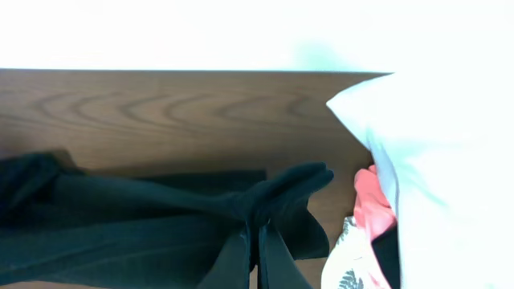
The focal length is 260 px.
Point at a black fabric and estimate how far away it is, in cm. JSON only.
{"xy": [384, 244], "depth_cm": 33.8}
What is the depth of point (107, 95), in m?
0.550
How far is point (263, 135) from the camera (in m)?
0.472
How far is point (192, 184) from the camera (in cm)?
44.1
